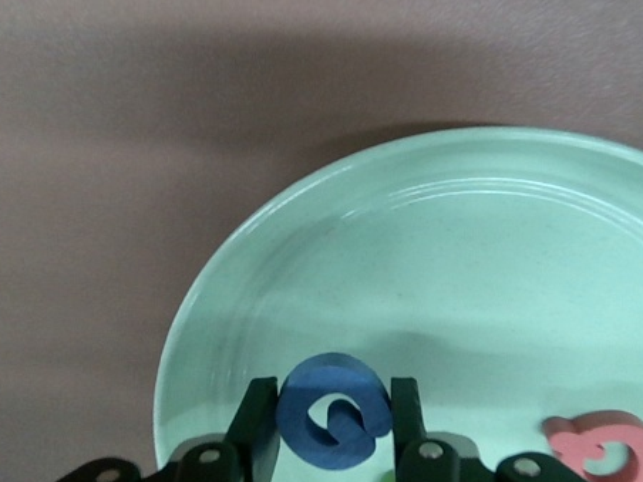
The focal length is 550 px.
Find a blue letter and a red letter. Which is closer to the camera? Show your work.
Blue letter: at (333, 417), depth ~ 14.8 cm
Red letter: at (603, 457), depth ~ 17.4 cm
Comparison: 14.8 < 17.4
Answer: blue letter
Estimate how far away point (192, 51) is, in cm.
16.1
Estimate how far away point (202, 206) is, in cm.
17.3
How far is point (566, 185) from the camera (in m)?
0.15
